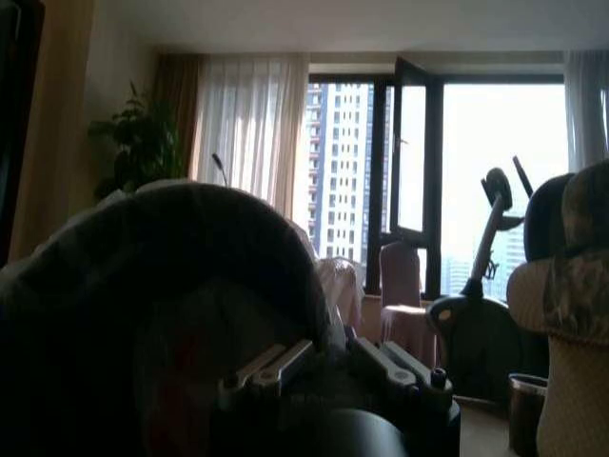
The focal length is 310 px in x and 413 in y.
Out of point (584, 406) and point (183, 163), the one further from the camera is point (183, 163).
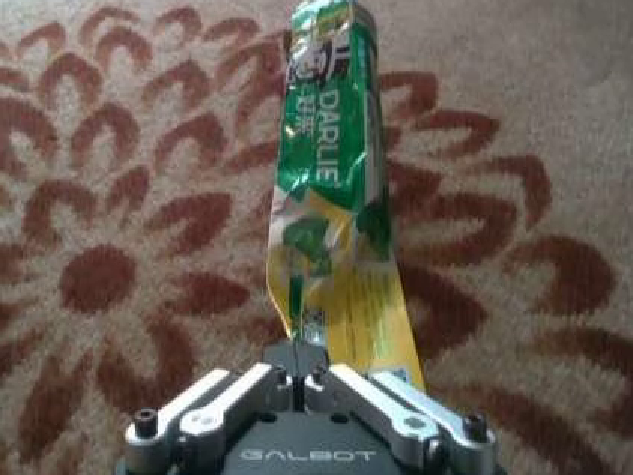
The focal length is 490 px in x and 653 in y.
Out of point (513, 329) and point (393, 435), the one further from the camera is point (513, 329).
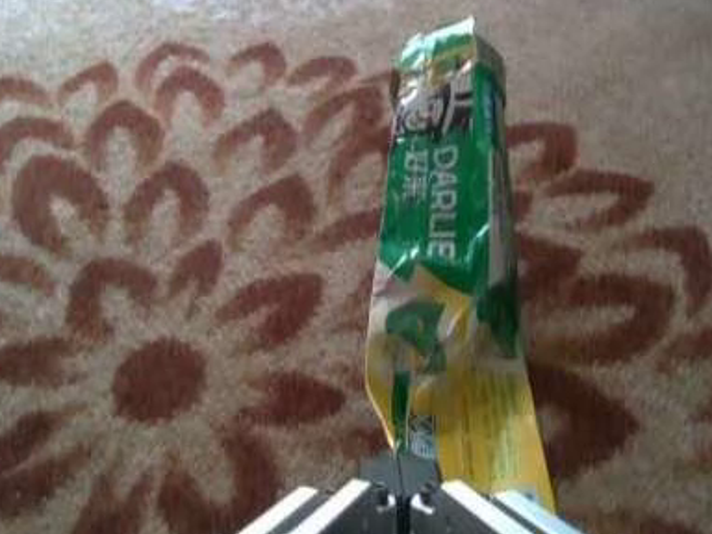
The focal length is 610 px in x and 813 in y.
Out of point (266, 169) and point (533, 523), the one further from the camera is point (266, 169).
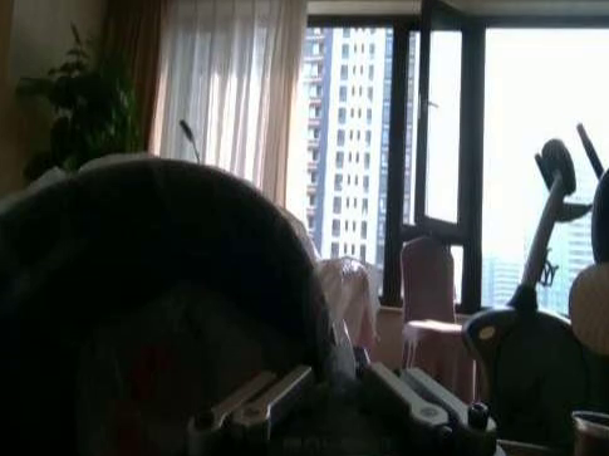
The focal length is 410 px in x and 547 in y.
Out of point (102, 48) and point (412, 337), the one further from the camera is point (102, 48).
